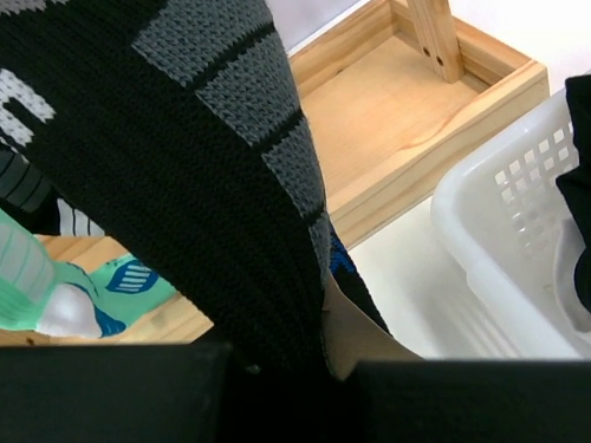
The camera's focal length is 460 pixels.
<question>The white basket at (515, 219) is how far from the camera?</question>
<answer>Its depth is about 11.3 inches.</answer>
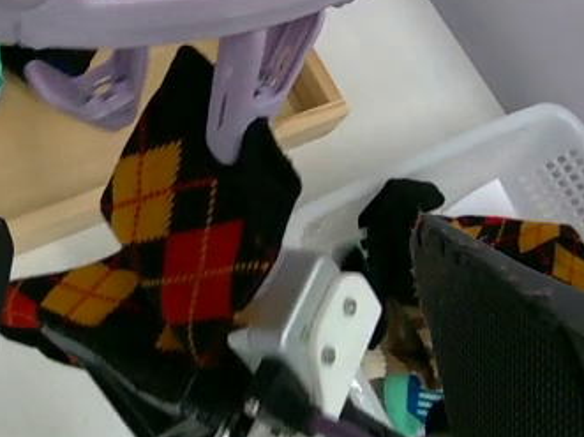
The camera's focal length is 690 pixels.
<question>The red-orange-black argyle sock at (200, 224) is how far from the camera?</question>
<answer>Its depth is about 9.5 inches.</answer>
